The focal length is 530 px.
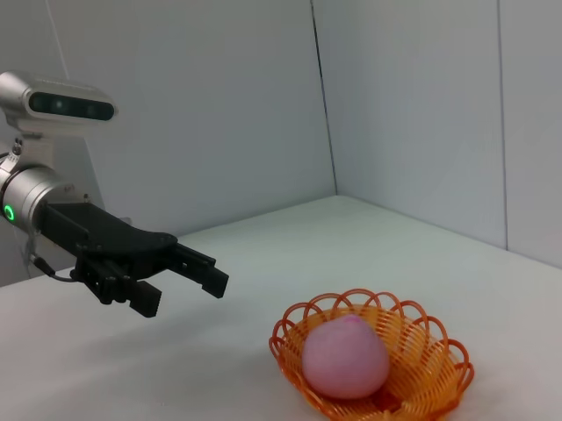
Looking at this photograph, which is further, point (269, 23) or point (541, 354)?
point (269, 23)

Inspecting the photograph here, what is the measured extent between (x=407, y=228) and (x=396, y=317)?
307 millimetres

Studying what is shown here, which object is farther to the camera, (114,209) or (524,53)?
(114,209)

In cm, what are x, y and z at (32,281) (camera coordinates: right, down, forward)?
(-36.5, 10.0, 77.2)

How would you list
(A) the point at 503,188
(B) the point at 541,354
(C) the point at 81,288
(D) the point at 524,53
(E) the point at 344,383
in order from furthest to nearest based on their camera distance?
(C) the point at 81,288, (A) the point at 503,188, (D) the point at 524,53, (B) the point at 541,354, (E) the point at 344,383

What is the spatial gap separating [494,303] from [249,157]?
0.491 metres

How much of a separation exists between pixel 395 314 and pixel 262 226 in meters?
0.429

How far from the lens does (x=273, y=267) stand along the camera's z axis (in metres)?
0.676

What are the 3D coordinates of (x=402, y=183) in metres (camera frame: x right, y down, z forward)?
(0.167, -0.041, 0.769)

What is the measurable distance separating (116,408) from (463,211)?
0.454m

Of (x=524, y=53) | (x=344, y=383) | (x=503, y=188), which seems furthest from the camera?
(x=503, y=188)

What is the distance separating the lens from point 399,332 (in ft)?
1.429

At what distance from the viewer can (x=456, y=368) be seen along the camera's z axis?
369 mm

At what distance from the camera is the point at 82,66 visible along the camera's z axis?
761 millimetres

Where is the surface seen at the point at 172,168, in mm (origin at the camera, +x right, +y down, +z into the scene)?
(-181, -69, 844)

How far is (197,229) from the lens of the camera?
88.3 cm

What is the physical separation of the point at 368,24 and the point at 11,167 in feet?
1.618

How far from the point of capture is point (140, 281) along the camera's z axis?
0.396m

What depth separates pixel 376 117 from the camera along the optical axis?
0.781 metres

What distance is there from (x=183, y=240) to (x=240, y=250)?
0.127 meters

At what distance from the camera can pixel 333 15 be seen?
0.808 metres

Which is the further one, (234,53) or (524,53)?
(234,53)

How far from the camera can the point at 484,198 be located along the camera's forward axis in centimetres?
62.6
